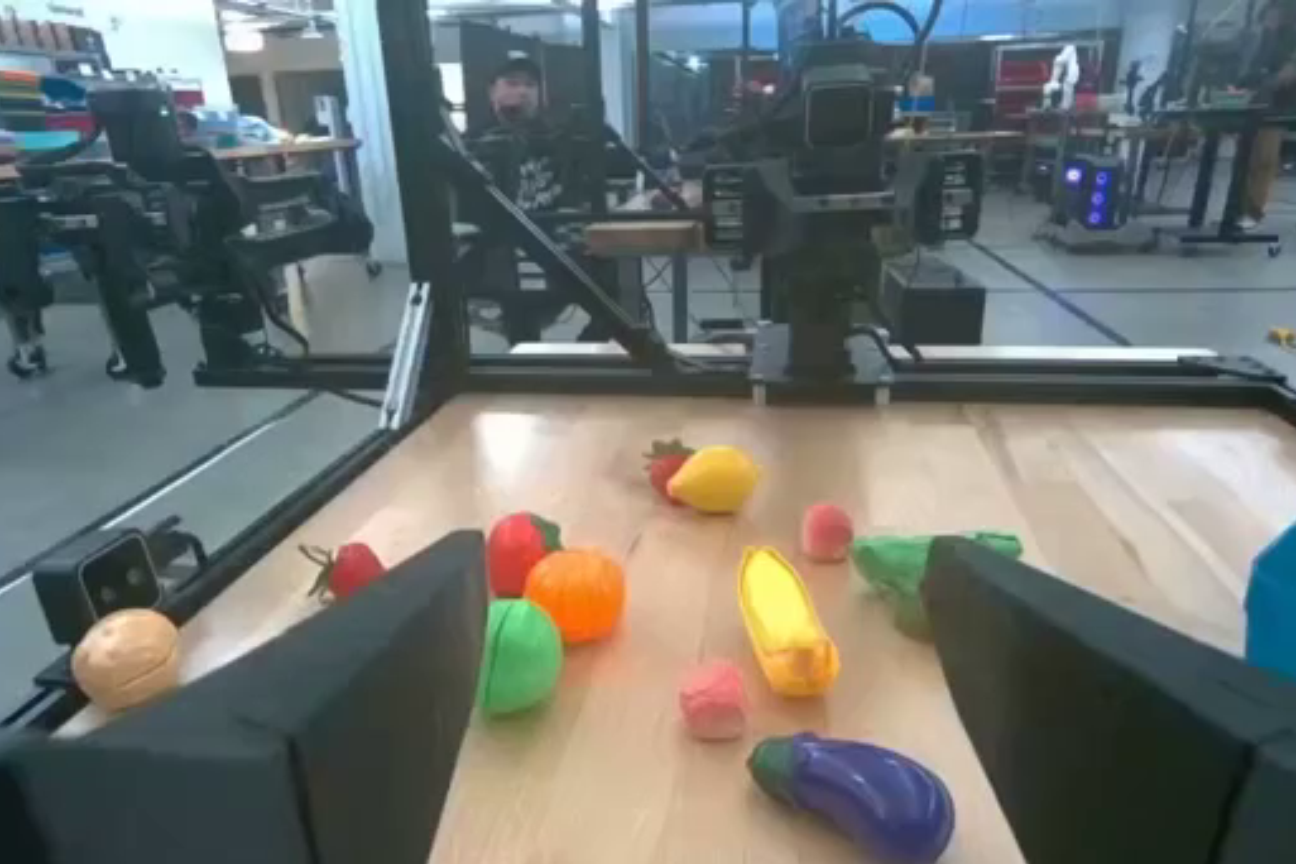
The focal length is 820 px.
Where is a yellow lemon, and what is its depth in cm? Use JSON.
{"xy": [713, 483], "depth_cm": 52.9}
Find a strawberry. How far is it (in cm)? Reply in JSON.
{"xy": [668, 453], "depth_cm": 56.7}
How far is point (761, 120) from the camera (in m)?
0.586
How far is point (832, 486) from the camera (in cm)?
58.0
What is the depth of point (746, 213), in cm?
56.9
